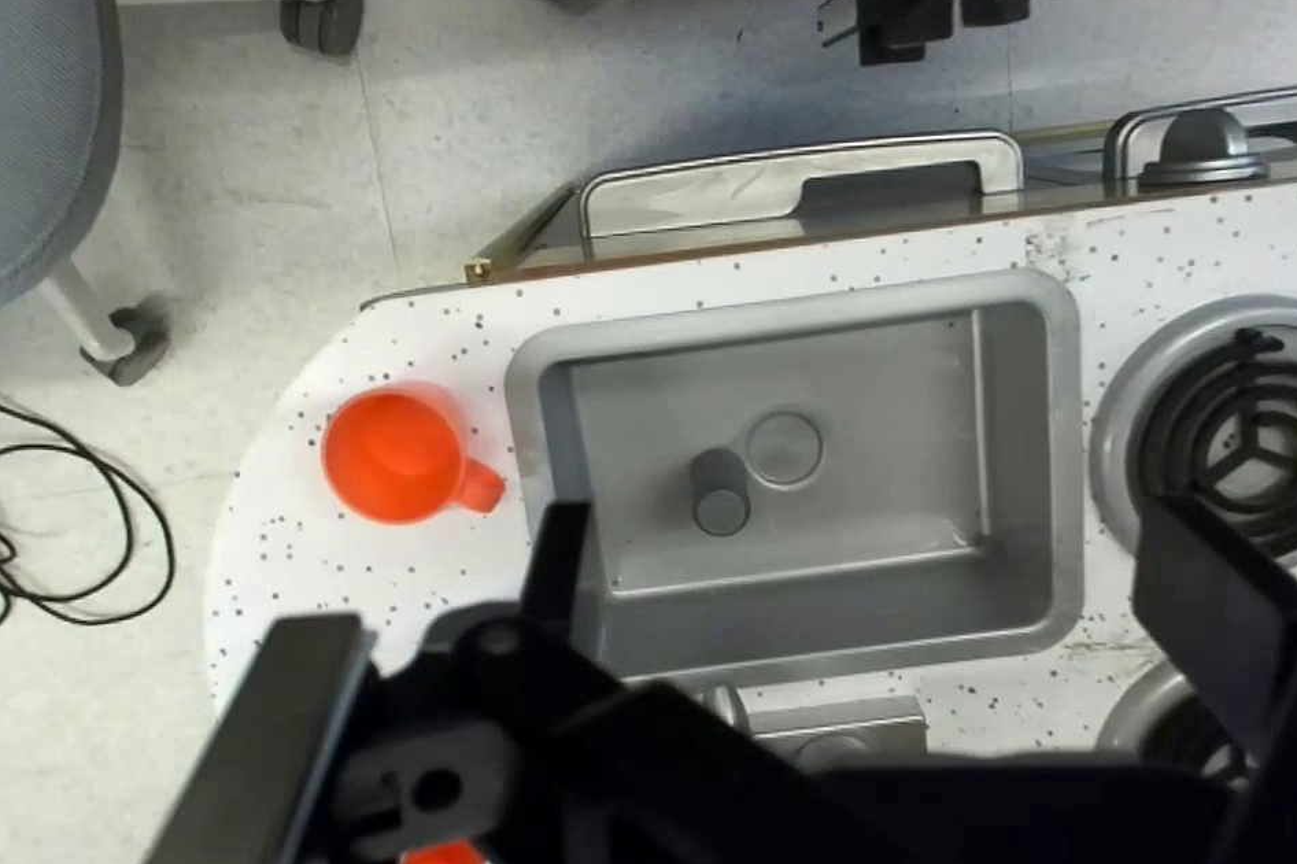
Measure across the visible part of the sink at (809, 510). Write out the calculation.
True size ≈ 17.7 cm
Edges: (784, 301), (830, 676)
Size in pixels = √((830 − 784)² + (676 − 301)²) = 378 px
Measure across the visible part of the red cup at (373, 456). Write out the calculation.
True size ≈ 6.0 cm
Edges: (322, 463), (465, 445)
Size in pixels = √((465 − 322)² + (463 − 445)²) = 144 px
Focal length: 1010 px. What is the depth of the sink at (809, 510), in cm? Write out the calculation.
Distance from the camera = focal length × true size ÷ size in pixels = 1010 × 17.7 ÷ 378 = 47.3 cm
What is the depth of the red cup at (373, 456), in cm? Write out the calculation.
Distance from the camera = focal length × true size ÷ size in pixels = 1010 × 6.0 ÷ 144 = 42.1 cm
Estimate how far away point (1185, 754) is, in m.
0.475
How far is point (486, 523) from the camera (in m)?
0.466
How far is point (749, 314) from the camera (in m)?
0.438
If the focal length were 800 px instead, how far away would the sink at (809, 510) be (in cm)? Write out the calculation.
Distance from the camera = focal length × true size ÷ size in pixels = 800 × 17.7 ÷ 378 = 37.5 cm
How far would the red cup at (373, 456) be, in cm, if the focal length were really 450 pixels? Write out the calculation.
Distance from the camera = focal length × true size ÷ size in pixels = 450 × 6.0 ÷ 144 = 18.8 cm
